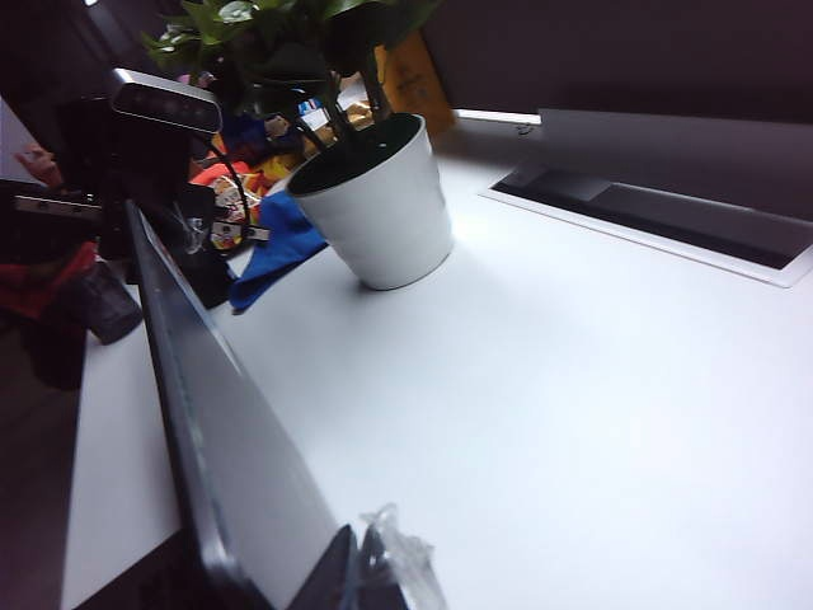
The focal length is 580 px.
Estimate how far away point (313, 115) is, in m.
0.965
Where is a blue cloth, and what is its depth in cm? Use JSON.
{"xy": [295, 242], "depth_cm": 83.3}
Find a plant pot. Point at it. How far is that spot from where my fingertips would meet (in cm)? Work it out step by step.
Where the fingertips would meet: at (359, 528), depth ~ 9.6 cm
Plant pot: at (371, 196), depth ~ 53.9 cm
Ahead = object depth - fingertip depth = 53.9 - 9.6 = 44.3 cm
Right of the fingertips ~ -3.1 cm
Down from the fingertips ~ -13.7 cm
Distance = sqrt(ahead**2 + right**2 + down**2) = sqrt(44.3**2 + (-3.1)**2 + (-13.7)**2) = 46.5 cm
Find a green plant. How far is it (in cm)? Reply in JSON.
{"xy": [275, 54], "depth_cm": 43.2}
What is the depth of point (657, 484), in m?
0.321
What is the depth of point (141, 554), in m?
0.444
